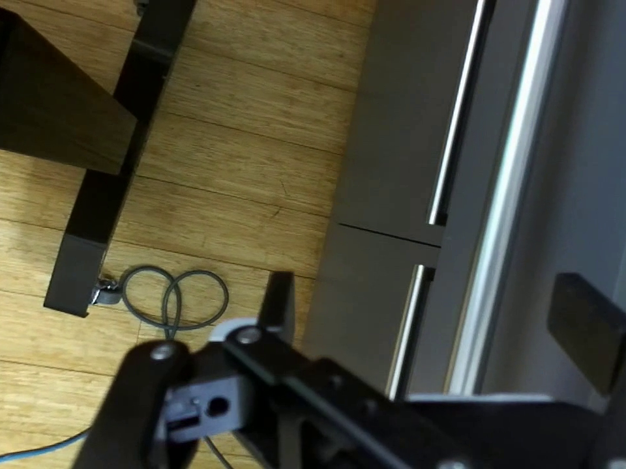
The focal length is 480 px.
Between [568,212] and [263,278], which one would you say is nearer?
[568,212]

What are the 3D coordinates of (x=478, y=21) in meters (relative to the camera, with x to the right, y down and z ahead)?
(0.124, -0.160, 0.355)

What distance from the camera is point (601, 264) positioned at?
18.8cm

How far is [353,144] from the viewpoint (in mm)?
901

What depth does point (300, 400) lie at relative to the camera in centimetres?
8.8

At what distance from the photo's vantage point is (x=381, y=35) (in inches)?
33.13

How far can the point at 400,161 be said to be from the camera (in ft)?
1.670

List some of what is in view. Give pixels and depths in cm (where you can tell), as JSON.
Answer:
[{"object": "top drawer", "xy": [600, 162], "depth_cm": 19.8}, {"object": "wooden floor", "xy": [254, 130], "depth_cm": 99.3}, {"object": "grey cord", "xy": [172, 327]}, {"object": "long metal handle", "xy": [501, 195], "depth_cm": 24.2}]

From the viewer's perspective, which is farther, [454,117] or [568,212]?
[454,117]

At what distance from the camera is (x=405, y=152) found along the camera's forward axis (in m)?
0.497

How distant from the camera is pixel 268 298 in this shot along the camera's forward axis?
136 mm

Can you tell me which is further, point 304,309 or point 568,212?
point 304,309

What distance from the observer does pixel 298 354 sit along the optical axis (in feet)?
0.342

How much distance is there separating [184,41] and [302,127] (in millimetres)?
285

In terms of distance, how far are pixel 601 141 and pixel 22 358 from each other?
1.072 m

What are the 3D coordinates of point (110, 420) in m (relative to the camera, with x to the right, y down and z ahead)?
(-0.036, 0.034, 0.088)

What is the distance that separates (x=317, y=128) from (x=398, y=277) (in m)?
0.629

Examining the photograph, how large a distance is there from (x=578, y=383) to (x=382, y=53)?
68.0 centimetres
